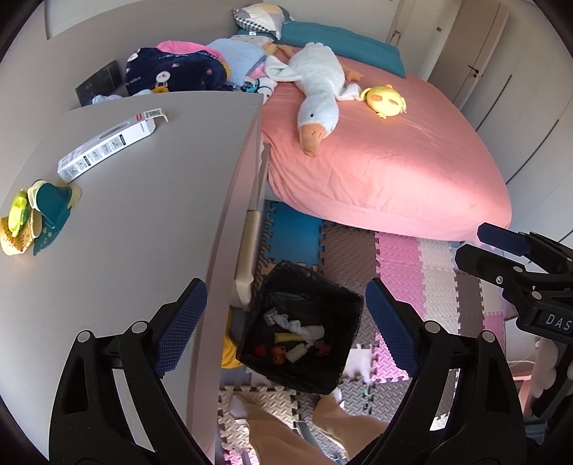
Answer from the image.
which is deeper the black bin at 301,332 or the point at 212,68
the black bin at 301,332
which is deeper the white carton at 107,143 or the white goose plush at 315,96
the white goose plush
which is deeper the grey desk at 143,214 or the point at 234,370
the point at 234,370
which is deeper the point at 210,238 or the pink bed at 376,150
the pink bed at 376,150
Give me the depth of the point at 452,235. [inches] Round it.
40 inches.
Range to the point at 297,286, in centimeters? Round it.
The depth is 80 centimeters.
